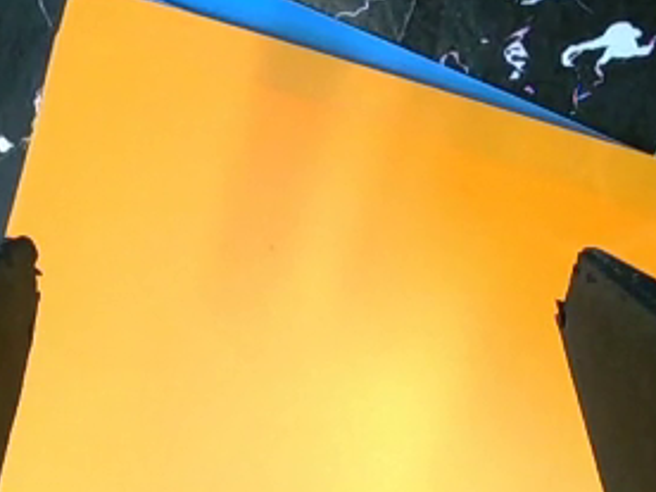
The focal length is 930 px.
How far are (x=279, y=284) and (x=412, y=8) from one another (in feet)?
0.284

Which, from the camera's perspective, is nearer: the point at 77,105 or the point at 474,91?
the point at 474,91

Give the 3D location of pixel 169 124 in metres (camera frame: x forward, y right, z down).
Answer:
(0.274, -0.047, -0.036)

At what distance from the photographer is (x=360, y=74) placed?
0.841 feet

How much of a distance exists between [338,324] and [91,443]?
0.088 m

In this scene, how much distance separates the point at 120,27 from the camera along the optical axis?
10.81 inches

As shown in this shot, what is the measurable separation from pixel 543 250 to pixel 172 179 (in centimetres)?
10.9

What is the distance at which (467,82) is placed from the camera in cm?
25.1

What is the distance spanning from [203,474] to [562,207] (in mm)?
130

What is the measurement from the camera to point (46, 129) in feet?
0.938

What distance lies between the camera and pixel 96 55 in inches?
10.94

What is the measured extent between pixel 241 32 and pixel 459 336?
105 mm

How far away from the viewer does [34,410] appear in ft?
0.969

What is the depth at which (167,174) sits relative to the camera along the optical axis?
0.907 ft

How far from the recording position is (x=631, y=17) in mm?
237

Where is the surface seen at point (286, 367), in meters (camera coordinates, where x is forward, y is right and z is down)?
(0.272, -0.012, 0.034)

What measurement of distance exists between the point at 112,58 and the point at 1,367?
0.527ft

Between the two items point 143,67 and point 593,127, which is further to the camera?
point 143,67

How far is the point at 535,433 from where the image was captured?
0.835ft

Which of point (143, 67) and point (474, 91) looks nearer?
point (474, 91)

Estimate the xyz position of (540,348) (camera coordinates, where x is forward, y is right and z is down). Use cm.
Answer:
(25.2, 5.6, 2.6)
